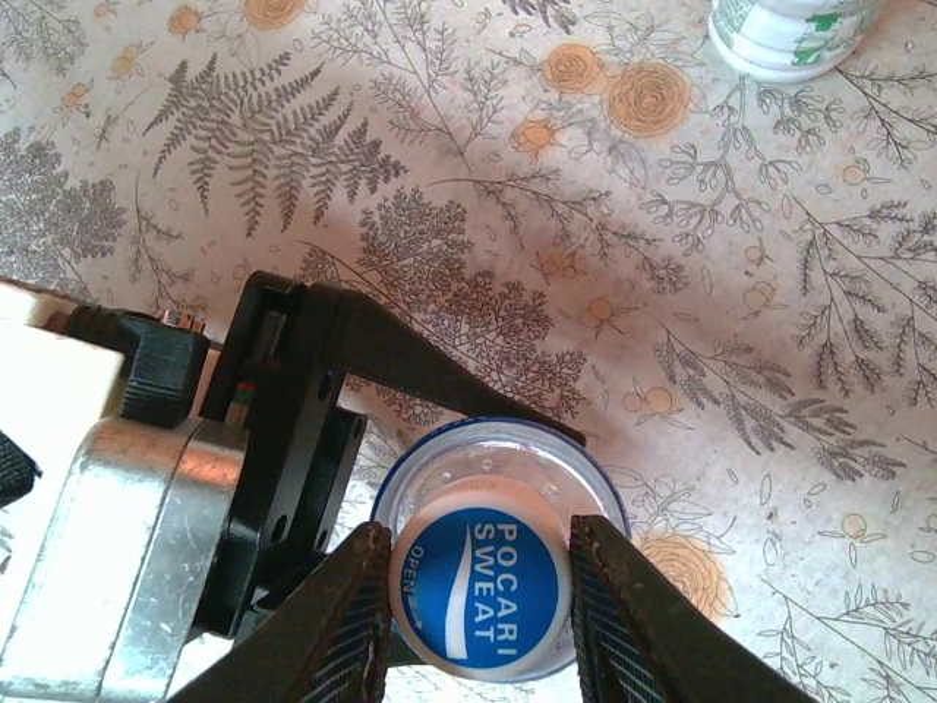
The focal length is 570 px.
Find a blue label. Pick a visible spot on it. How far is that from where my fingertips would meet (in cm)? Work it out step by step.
Where the fingertips would meet: at (482, 547), depth ≈ 9.6 cm
Blue label: at (479, 582), depth ≈ 8.8 cm
Forward = object depth - fingertip depth = 8.8 - 9.6 = -0.8 cm
Right of the fingertips ≈ -0.1 cm
Down from the fingertips ≈ 0.3 cm
Straight-line distance = √(forward² + right² + down²) = √((-0.8)² + (-0.1)² + 0.3²) = 0.9 cm
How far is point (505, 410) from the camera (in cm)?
15.7
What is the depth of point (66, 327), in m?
0.09
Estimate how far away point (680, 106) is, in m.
0.27
